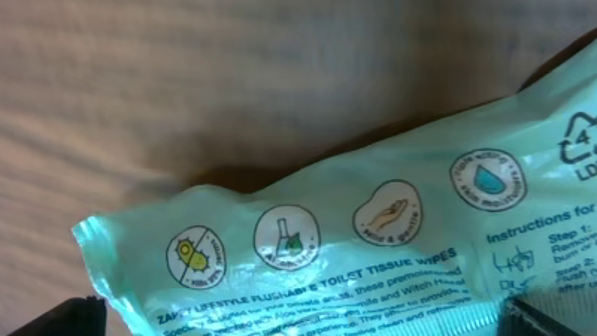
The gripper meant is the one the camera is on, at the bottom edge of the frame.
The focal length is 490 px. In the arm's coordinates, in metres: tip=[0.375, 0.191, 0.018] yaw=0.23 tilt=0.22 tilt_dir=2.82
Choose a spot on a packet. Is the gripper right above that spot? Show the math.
Packet: at (308, 293)
Spot straight below the gripper: (295, 325)
Offset right in the picture ~ 0.003 m
Offset up in the picture ~ 0.008 m
Picture right, in the arm's axes = (cos(yaw), sin(yaw)) = (cos(0.23), sin(0.23)) = (0.974, 0.228)
Picture up, in the arm's axes = (-sin(yaw), cos(yaw)) = (-0.228, 0.974)
Move = offset right * picture right + offset up * picture up = 0.003 * (0.974, 0.228) + 0.008 * (-0.228, 0.974) = (0.001, 0.008) m
New position = tip + move = (0.375, 0.191) + (0.001, 0.008) = (0.376, 0.199) m
Length of the move = sqrt(0.001**2 + 0.008**2) = 0.008 m
Lined up (within 0.02 m)? 0.008 < 0.02, so yes
